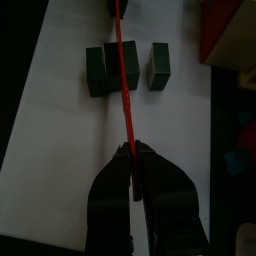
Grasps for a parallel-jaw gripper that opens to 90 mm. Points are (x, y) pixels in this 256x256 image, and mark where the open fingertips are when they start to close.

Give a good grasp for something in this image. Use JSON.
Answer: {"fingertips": [[147, 44], [164, 105]]}

